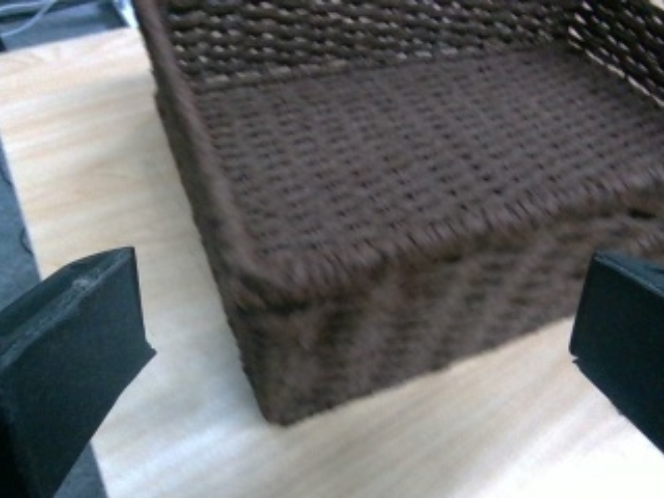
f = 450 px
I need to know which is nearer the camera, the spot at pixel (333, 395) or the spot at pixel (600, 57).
The spot at pixel (333, 395)
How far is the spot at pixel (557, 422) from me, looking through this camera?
208 mm
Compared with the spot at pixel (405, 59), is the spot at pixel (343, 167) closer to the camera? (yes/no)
Yes
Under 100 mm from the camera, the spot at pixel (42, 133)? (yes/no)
No
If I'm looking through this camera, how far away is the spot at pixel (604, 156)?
328 mm
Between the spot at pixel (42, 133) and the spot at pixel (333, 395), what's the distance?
266 mm
